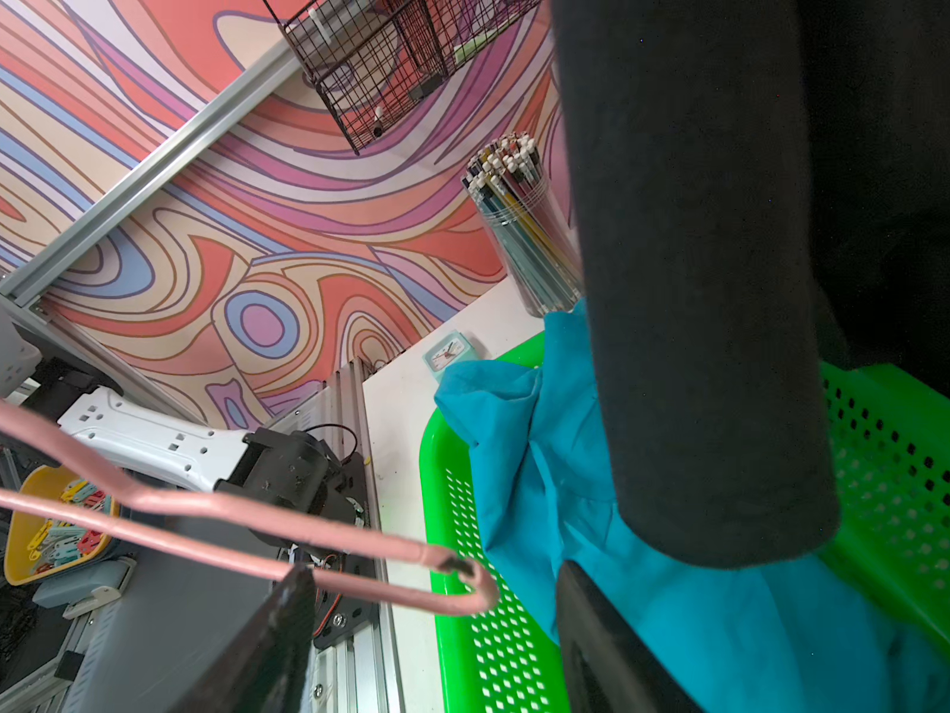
Q: How far would the fingers have to move in a straight line to touch the green basket near (893, 553) in centimetres? Roughly is fine.
A: ~27 centimeters
